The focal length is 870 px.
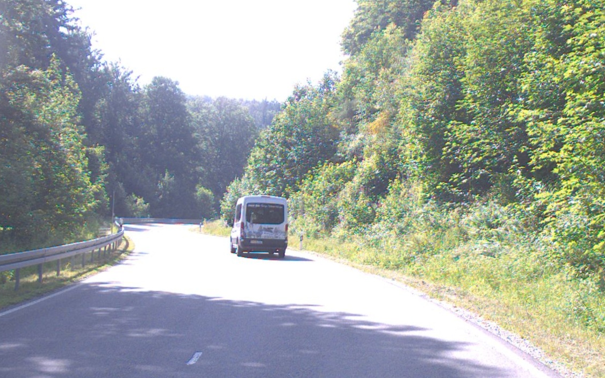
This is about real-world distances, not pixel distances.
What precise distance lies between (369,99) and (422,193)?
34.3 meters

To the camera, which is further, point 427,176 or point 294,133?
point 294,133

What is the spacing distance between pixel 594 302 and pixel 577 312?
60 centimetres

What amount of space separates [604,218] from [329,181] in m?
40.2

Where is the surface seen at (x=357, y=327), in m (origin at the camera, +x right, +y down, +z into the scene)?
(0.81, 1.95, 12.69)

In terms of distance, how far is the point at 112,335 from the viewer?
11862 mm

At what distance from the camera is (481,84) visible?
32444mm

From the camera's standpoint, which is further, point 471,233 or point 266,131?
point 266,131

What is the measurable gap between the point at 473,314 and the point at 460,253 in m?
13.2

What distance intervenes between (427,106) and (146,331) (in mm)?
28281

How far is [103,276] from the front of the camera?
77.6 feet

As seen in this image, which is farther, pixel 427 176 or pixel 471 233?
pixel 427 176

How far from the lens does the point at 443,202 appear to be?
36.5 m

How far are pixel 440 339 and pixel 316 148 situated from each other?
213 ft

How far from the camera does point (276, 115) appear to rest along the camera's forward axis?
78.8 meters

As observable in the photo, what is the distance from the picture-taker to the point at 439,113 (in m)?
37.4

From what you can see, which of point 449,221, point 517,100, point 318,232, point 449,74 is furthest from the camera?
point 318,232

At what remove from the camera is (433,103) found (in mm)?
37451

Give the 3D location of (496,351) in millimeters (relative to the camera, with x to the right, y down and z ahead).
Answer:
(2335, 1877, 10287)

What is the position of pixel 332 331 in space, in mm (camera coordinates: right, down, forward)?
(437, 1934, 12361)

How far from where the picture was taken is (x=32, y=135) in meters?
49.5

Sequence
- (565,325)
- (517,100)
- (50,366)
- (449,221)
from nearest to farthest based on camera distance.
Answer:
(50,366), (565,325), (517,100), (449,221)

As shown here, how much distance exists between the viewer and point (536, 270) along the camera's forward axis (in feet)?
67.8
